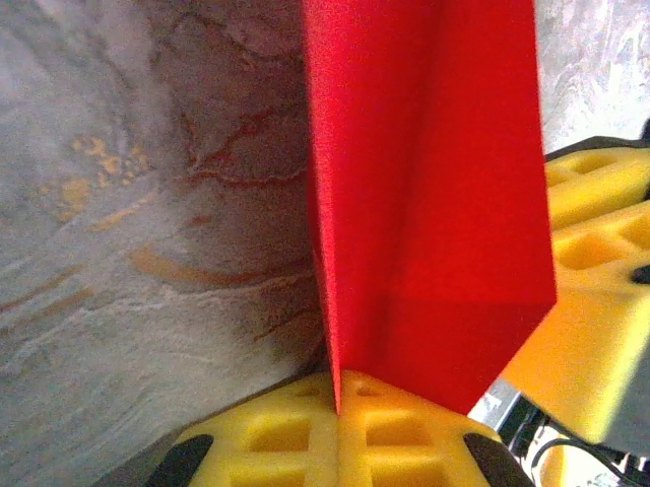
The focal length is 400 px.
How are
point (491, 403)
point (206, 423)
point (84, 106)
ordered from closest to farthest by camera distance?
1. point (84, 106)
2. point (206, 423)
3. point (491, 403)

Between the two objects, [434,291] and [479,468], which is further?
[434,291]

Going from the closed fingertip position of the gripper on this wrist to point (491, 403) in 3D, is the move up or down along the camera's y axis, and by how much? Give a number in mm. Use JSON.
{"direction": "down", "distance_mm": 68}

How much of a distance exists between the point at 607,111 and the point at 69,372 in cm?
28.0

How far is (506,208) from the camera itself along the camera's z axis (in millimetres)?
73

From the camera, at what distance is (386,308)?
0.288 ft

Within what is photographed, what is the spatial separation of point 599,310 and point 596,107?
18.9 centimetres

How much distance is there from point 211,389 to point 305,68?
0.187 ft

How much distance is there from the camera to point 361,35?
0.068m

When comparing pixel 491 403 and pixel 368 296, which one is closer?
pixel 368 296

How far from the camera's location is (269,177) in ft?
0.215

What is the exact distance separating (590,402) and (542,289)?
2.3cm

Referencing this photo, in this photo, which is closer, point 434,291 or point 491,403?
point 434,291

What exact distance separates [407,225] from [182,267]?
0.152 ft

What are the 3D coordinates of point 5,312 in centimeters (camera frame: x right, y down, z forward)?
(-3.7, 0.8, 4.4)

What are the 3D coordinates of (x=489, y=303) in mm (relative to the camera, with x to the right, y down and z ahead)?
(30, 11, 76)

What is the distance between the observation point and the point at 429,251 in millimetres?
82

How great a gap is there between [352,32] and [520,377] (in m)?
0.073

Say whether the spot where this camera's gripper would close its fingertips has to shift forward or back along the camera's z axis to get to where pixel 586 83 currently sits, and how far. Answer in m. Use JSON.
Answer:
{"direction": "forward", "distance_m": 0.087}

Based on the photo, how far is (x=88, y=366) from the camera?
0.053 metres

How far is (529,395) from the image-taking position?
0.080 metres

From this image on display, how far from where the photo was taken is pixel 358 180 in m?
0.077

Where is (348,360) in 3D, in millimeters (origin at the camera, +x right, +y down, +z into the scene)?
(4, 26, 89)

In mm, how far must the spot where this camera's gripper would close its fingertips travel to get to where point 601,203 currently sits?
82

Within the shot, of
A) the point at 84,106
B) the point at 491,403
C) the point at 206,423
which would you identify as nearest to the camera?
the point at 84,106

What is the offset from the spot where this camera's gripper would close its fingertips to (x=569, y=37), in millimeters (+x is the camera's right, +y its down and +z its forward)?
(88, -112, 54)

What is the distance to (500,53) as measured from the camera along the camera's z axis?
0.071 meters
